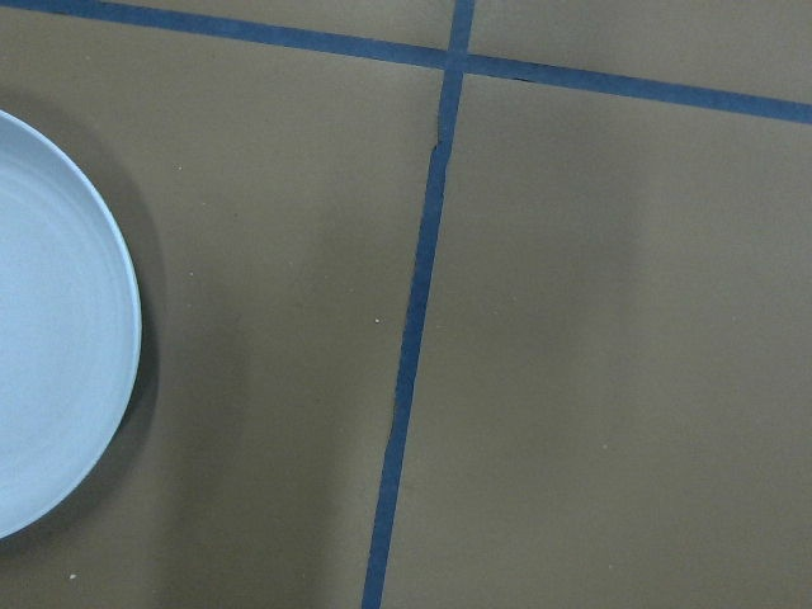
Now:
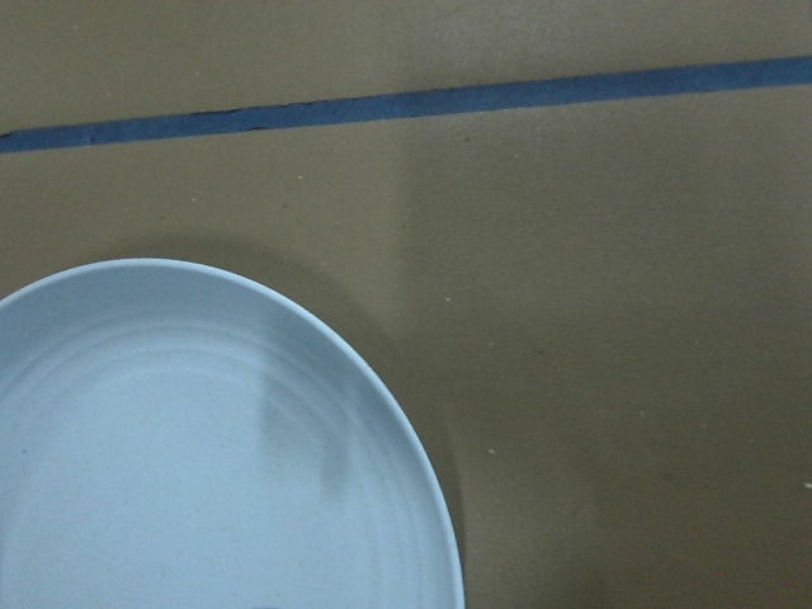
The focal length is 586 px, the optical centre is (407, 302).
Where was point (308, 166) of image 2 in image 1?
[97, 52]
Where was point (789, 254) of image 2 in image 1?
[401, 179]
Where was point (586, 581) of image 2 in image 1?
[238, 363]
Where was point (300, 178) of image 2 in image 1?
[89, 59]
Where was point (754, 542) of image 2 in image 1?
[342, 351]
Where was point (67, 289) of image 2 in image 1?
out of view
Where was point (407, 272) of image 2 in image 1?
[156, 144]
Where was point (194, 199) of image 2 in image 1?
[6, 59]
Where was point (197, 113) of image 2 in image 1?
out of view
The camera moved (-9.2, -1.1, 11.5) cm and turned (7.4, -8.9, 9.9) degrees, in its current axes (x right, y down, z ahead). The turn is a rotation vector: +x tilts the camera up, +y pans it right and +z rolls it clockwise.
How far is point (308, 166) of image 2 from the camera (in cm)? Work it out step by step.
Same point in image 1: (97, 52)
Lens distortion: small
Without the rotation = (97, 52) rotated by (-7.4, 8.9, -9.9) degrees = (187, 193)
Shift in x = 187 - 308 = -121 px
Pixels from centre = 187 - 407 = -220 px
Depth = (focal length * move right - pixels from centre * move ahead) / shift = (586 * (-9.2) - (-220) * 11.5) / (-121) = (-5391.2 - (-2530)) / (-121) = -2861.2 / (-121) = 23.6 cm
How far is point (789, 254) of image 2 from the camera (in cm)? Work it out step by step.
Same point in image 1: (401, 179)
Lens distortion: small
Without the rotation = (401, 179) rotated by (-7.4, 8.9, -9.9) degrees = (477, 250)
Shift in x = 477 - 789 = -312 px
Pixels from centre = 477 - 407 = 70 px
Depth = (focal length * move right - pixels from centre * move ahead) / shift = (586 * (-9.2) - 70 * 11.5) / (-312) = (-5391.2 - 805) / (-312) = -6196.2 / (-312) = 19.9 cm
